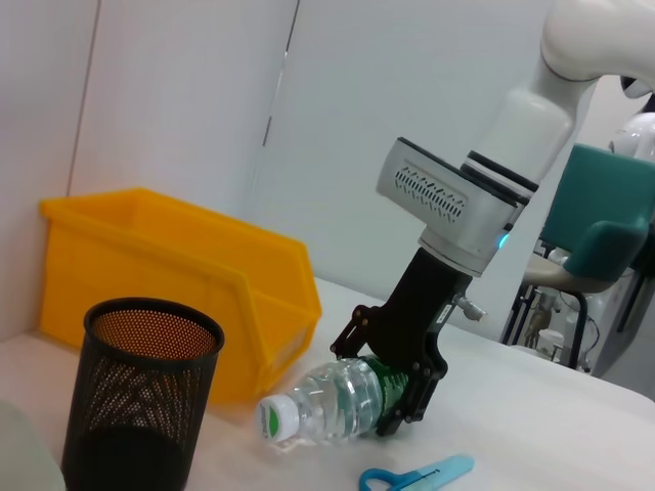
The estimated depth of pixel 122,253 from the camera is 48.6 centimeters.
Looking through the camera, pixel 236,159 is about 82.3 centimeters away.
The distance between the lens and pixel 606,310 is 193.2 centimeters.
